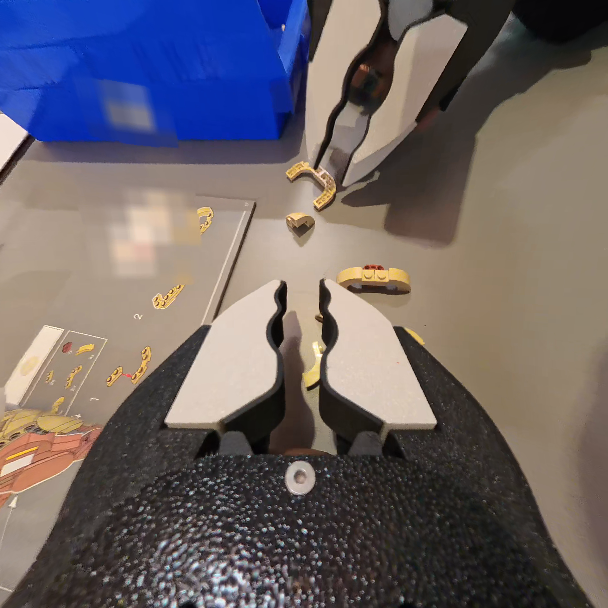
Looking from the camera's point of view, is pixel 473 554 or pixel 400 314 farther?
pixel 400 314

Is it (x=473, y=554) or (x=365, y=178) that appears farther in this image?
(x=365, y=178)

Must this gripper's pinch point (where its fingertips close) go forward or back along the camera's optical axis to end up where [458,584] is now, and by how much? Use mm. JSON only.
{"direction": "back", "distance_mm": 105}

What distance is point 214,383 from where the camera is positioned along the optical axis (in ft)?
0.236

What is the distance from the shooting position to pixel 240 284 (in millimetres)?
181

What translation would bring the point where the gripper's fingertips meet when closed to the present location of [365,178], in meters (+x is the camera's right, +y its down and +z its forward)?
(0.050, -0.089, 0.061)

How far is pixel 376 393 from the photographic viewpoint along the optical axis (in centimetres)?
7.0

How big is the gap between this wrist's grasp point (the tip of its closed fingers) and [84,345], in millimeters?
156

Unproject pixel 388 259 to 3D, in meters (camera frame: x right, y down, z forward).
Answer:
(0.058, -0.031, 0.175)

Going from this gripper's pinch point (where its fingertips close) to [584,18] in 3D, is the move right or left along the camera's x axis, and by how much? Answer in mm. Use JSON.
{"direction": "right", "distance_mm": 244}

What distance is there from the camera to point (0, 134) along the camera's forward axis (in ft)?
0.918

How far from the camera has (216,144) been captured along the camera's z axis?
0.239 metres

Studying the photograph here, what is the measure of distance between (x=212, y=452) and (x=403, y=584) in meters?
0.045

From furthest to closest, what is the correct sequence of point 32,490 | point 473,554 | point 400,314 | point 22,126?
point 22,126, point 400,314, point 32,490, point 473,554

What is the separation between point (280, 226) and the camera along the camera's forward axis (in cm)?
19.6

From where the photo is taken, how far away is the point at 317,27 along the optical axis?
0.139 metres

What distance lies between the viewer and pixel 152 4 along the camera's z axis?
0.492 ft

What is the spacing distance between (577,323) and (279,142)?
0.828 ft

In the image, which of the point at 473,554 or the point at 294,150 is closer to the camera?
the point at 473,554

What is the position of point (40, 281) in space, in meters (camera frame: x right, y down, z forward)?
(-0.207, -0.017, 0.200)

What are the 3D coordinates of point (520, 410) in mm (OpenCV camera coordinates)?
(113, 56, 133)

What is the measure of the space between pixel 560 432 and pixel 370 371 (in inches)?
5.05

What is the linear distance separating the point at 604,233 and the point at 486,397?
0.137 m

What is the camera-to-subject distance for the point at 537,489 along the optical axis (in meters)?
0.120

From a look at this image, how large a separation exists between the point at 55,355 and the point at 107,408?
0.195 ft

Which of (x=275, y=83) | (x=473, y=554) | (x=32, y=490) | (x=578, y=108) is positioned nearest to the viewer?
(x=473, y=554)
